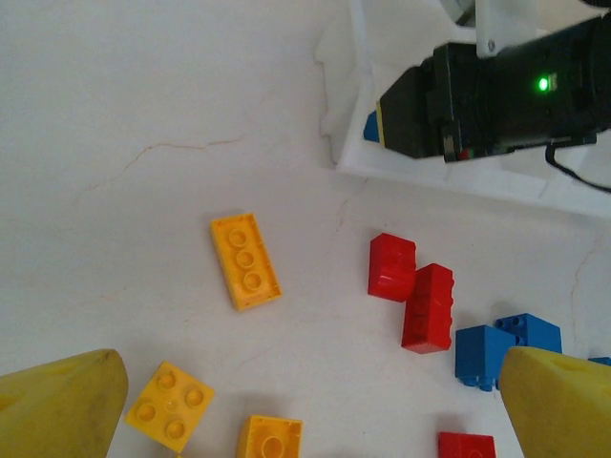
**Question:** If a visual-servo error is the square yellow brick at pixel 170,405's pixel position minus the blue brick at pixel 482,345's, does the x part of that error point left or right?
**Answer:** left

**Question:** Say the square yellow brick at pixel 170,405 is blown leftward. Does it drift toward the edge or the middle of the image?
**Answer:** the edge

**Question:** In a depth map from this camera where larger values mean farther, would the square yellow brick at pixel 170,405 have a smaller value than the blue brick at pixel 482,345?
**Answer:** yes

**Question:** To touch the square yellow brick at pixel 170,405, would the camera have to travel farther than the red lego at pixel 391,253 is from it?
**Answer:** no

